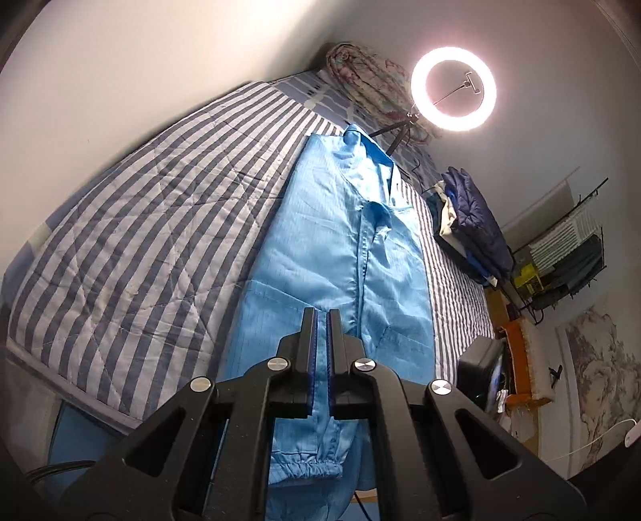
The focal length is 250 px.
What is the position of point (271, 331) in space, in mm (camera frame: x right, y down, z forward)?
(-46, 71, 231)

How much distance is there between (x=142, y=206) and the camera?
219 millimetres

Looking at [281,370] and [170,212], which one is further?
[170,212]

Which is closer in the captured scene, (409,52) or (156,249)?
(156,249)

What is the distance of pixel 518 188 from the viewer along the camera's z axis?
172.8 cm

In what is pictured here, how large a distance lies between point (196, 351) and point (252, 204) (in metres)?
0.20

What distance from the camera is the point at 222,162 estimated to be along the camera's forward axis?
0.32 m

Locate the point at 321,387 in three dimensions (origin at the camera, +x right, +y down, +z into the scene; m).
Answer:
(0.003, 0.129, 0.224)

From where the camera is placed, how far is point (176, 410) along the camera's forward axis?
5.1 centimetres

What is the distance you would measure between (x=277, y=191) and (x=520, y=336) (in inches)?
87.24

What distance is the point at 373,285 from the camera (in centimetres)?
36.0

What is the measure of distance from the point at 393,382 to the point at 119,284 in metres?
0.23

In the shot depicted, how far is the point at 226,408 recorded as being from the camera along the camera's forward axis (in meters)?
0.06

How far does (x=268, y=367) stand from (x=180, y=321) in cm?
16.7

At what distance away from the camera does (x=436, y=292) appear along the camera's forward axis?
0.50 m

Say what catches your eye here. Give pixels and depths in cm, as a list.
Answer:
- blue coat (332, 241): 36.0 cm

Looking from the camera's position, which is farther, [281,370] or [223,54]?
[223,54]

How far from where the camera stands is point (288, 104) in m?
0.56
